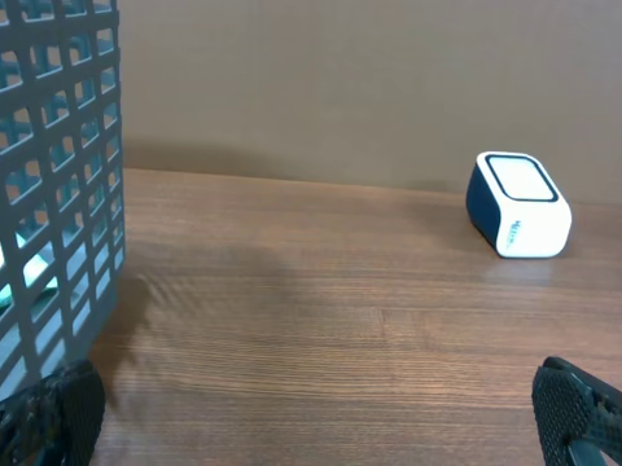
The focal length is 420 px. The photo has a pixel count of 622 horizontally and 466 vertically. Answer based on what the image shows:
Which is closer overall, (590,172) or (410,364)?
(410,364)

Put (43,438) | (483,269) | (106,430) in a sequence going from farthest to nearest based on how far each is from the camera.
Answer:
(483,269), (106,430), (43,438)

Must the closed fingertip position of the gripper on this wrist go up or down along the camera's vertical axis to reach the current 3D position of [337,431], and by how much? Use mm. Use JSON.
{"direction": "down", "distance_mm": 97}

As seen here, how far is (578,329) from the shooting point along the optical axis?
0.381 meters

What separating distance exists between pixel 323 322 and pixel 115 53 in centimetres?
25.5

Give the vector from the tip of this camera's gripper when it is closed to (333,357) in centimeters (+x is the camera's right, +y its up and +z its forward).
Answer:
(1.7, -6.5, 23.6)

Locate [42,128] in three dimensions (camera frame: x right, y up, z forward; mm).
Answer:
(-126, 49, 199)

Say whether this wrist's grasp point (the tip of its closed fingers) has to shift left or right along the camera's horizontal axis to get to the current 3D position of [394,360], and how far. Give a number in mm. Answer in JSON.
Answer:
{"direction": "right", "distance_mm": 65}

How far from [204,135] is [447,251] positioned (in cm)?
36.8

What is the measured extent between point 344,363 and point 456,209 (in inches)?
13.28

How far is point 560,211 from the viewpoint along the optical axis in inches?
18.29

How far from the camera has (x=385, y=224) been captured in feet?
1.736

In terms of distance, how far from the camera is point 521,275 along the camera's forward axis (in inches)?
17.85

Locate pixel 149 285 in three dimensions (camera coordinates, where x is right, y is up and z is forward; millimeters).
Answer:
(-148, -48, 391)

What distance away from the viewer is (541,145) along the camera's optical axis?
1.959 feet

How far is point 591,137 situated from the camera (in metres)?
0.589

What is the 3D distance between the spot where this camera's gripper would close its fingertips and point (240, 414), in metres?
0.212

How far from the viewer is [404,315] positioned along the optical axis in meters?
0.383

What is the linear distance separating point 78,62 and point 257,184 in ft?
1.240

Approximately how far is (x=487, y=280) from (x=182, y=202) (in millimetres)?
375

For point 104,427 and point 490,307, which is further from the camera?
point 490,307

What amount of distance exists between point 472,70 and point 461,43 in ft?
0.126

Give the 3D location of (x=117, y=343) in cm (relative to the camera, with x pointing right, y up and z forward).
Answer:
(-14.9, -8.6, 32.7)

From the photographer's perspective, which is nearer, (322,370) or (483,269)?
(322,370)

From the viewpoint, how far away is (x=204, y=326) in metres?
0.351

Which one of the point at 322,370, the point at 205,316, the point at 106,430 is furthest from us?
the point at 205,316

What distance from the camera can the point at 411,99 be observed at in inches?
22.34
